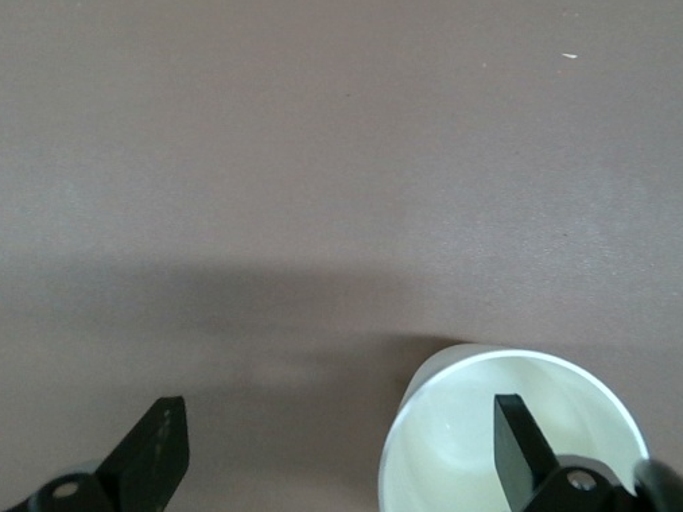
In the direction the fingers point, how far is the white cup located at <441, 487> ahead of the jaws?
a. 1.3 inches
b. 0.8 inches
a
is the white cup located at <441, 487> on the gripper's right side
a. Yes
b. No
a
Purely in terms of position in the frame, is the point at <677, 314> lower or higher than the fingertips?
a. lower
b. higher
b
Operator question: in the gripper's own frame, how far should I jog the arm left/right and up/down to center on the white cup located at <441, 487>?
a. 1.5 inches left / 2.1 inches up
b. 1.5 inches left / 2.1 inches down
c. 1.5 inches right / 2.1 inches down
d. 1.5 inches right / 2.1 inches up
c
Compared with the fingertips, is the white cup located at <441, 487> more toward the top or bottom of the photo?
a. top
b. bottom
b
